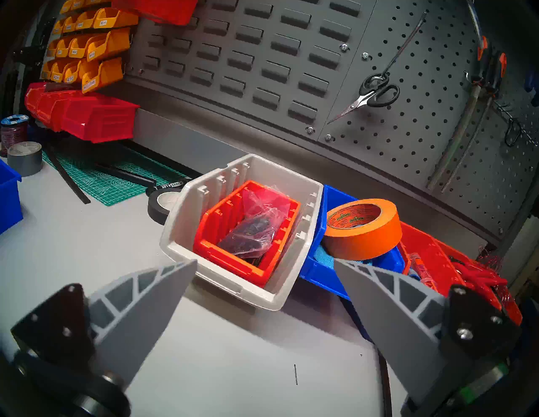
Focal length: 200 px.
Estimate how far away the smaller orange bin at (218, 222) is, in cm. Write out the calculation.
Physical size ~ 10.1 cm
Edges: (207, 210), (284, 246)
Apparent size = sqrt((284 - 207)**2 + (246 - 210)**2) = 85 px
Distance = focal length * physical size / apparent size = 200 * 10.1 / 85 = 23.8 cm
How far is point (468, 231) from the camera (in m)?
0.35
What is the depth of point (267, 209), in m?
0.34
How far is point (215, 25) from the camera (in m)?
0.35
